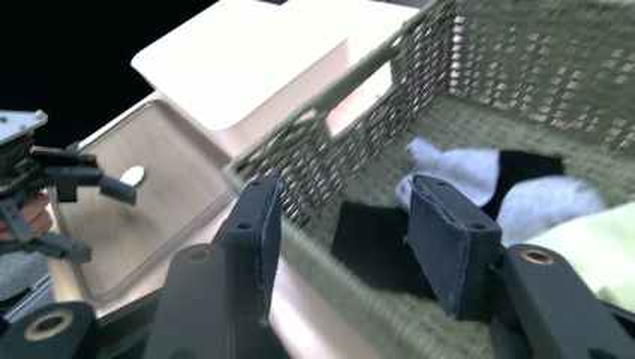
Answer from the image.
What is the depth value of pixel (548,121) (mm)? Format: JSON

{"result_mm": 298}

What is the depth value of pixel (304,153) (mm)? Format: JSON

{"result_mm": 253}

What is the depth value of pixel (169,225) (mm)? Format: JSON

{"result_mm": 360}

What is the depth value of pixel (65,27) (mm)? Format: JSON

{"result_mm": 978}

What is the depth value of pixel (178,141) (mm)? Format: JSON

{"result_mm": 450}

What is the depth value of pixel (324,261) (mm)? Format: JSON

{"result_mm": 156}

